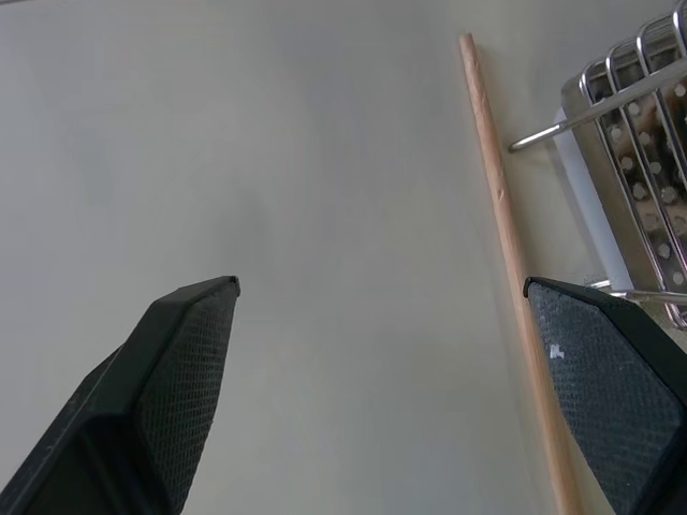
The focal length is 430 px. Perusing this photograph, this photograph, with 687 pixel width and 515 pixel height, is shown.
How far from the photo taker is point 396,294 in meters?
0.14

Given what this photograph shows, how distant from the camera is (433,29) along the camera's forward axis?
15.2 centimetres

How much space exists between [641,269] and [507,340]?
47mm

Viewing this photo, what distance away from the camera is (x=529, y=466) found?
144 mm

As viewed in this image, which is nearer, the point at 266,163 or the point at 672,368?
the point at 672,368

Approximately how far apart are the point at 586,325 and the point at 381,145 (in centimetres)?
9.2

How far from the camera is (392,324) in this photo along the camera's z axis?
0.14m

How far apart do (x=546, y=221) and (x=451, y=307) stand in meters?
0.05

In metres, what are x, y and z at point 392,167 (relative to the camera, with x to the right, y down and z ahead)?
(0.017, -0.032, 0.146)

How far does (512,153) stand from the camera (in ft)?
0.50

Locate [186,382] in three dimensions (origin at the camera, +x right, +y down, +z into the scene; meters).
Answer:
(-0.026, 0.021, 0.071)

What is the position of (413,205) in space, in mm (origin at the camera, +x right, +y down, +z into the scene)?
(25, -19, 146)

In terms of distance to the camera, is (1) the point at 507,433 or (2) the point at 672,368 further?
(1) the point at 507,433

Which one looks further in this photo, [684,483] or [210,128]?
[210,128]

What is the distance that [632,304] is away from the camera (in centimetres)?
7.5

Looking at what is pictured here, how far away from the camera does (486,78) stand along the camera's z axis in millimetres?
152

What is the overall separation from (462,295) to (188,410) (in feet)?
0.33

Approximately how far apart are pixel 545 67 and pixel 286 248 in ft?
0.38

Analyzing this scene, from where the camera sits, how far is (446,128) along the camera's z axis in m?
0.15

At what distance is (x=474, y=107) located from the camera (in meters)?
0.15
